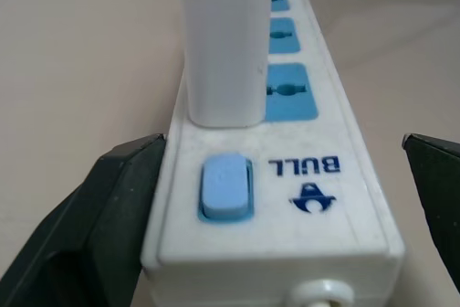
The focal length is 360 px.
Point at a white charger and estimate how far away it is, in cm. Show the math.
Pixel: (224, 27)
Endpoints: (183, 29), (268, 29)
Size in pixels = 268 - 183 = 85 px
Actual size ≈ 2.1 cm
Distance from the camera = focal length · actual size / size in pixels = 360 · 2.1 / 85 = 8.9 cm
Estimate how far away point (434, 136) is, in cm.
15.1
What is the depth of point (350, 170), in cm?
9.2
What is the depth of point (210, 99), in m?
0.100
